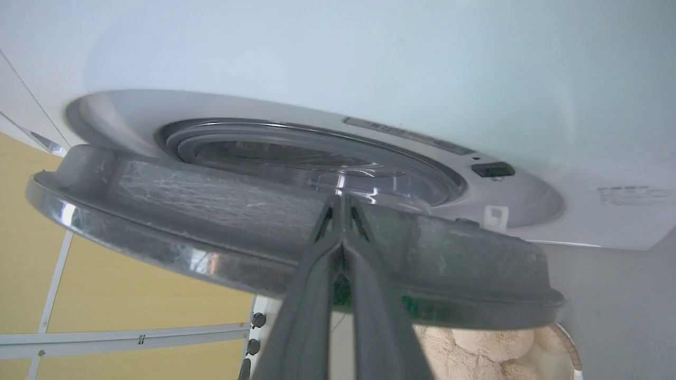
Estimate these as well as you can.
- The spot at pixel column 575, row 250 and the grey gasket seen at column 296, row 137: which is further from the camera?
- the spot at pixel column 575, row 250
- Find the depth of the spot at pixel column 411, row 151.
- 189 mm
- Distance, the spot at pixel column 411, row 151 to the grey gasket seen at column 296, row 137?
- 83 mm
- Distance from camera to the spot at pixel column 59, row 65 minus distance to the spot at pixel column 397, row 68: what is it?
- 25 mm
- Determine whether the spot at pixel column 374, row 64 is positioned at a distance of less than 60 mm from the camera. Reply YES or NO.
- NO
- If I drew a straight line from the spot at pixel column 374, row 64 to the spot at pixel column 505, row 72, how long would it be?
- 36 mm
